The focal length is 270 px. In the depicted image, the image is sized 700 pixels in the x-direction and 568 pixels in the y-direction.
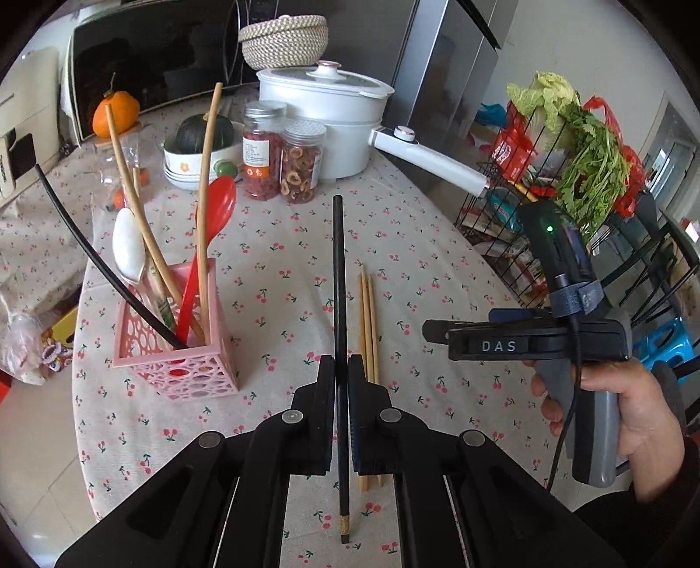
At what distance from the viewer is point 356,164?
0.428 metres

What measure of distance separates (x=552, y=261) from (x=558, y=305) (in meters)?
0.032

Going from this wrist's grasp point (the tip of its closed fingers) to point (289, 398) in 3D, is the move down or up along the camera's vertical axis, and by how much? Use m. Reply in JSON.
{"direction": "down", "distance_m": 0.058}

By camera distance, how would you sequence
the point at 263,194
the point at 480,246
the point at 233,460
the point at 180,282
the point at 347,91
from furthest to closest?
the point at 480,246, the point at 263,194, the point at 347,91, the point at 180,282, the point at 233,460

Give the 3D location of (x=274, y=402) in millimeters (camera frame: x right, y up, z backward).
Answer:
(-60, -96, -219)

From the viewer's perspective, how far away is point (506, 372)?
10.74 inches

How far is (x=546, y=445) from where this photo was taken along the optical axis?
0.708ft

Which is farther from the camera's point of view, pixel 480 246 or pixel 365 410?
pixel 480 246

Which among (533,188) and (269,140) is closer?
(269,140)

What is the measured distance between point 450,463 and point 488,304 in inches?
12.92

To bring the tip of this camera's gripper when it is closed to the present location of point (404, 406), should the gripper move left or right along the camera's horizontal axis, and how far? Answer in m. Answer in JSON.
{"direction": "right", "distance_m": 0.060}

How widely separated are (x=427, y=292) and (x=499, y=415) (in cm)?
17.9

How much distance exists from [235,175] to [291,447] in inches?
13.95

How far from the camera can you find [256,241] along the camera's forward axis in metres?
0.328

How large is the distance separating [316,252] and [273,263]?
5.7cm

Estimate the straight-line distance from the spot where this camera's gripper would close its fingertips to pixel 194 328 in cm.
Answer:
12.5

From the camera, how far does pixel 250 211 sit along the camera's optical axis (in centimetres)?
36.1

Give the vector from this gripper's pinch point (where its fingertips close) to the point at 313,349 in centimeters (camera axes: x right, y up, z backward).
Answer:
(-2.7, -1.9, -12.8)

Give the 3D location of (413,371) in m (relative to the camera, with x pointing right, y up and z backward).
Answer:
(0.074, -0.079, -0.262)

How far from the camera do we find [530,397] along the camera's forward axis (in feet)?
0.826

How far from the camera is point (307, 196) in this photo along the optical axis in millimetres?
393

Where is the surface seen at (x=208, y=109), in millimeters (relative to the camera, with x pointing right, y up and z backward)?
(-313, 436, -458)

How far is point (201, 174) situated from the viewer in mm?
140

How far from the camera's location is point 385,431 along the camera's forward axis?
0.234 ft

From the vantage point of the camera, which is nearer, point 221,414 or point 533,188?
point 221,414

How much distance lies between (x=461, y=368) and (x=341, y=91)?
387mm

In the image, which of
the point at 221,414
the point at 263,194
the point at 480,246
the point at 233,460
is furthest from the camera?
the point at 480,246
